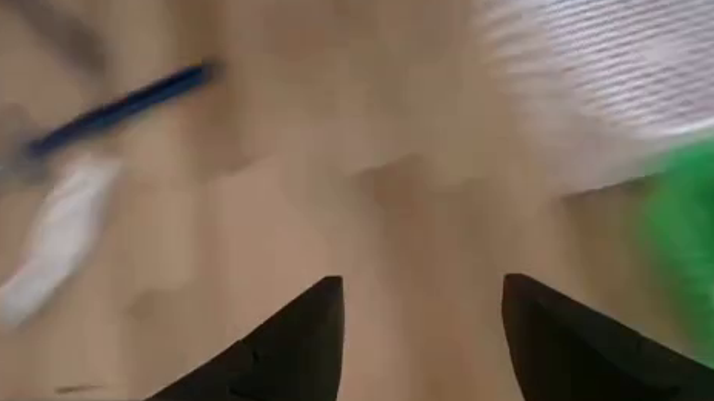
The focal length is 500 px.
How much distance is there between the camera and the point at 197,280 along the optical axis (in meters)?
0.25

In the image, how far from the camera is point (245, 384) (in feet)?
0.20

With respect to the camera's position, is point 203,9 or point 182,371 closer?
point 182,371

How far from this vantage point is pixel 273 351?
0.07 m

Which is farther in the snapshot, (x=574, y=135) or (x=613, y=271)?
(x=574, y=135)

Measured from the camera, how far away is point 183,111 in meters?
0.29

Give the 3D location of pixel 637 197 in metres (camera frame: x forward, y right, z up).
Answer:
(0.246, 0.144, 0.002)

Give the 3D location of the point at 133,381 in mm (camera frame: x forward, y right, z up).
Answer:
(237, -105, -85)

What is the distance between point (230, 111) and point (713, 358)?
26.2 centimetres

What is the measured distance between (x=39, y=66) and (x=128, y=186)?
0.10 meters

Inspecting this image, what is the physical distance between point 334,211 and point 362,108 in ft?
0.20

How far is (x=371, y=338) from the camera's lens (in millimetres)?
235

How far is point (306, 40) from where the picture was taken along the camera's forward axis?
0.30 m

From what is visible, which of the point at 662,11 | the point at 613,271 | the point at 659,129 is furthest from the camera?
the point at 662,11

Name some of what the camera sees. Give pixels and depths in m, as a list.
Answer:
- blue stick (130, 108): 0.283 m
- sachet (53, 240): 0.264 m

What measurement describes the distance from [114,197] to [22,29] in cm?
13.6

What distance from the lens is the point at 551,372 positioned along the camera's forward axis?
0.08 metres

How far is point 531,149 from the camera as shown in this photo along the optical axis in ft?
0.85
